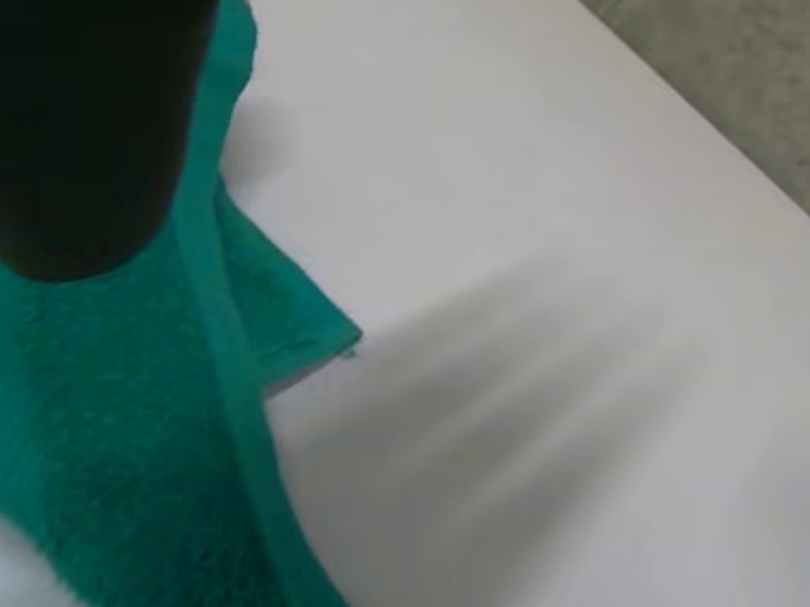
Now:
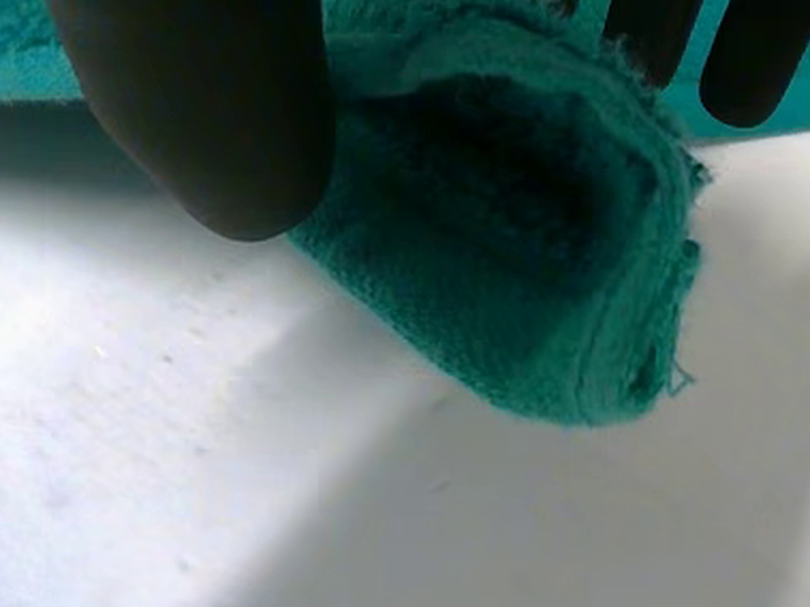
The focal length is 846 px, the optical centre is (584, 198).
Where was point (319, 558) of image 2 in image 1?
out of view
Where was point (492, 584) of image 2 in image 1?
out of view
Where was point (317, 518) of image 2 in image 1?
out of view
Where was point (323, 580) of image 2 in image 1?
out of view
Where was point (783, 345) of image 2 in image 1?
out of view
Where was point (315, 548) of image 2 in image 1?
out of view
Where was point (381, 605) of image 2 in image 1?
out of view
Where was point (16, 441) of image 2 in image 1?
out of view
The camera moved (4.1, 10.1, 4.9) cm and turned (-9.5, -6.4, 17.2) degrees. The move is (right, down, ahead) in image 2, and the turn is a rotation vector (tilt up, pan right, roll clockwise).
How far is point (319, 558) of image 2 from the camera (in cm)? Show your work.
In image 1: out of view, so can't triangulate
Depth by eye ~ 12.5 cm
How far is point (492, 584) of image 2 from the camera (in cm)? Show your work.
In image 1: out of view, so can't triangulate
Depth by eye ~ 12.9 cm
